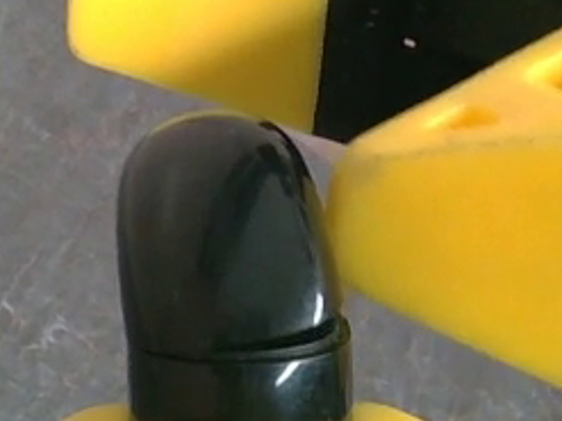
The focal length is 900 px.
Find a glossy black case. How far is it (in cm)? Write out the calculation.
Position in the image: (224, 269)
Opposite edges: (128, 371), (350, 353)
Size in the image = √((350 − 128)² + (371 − 353)²) = 223 px
Actual size ≈ 1.9 cm
Distance = focal length × actual size / size in the image = 900 × 1.9 / 223 = 7.7 cm
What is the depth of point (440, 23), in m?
0.190
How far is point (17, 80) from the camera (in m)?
0.684
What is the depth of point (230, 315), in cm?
7.2
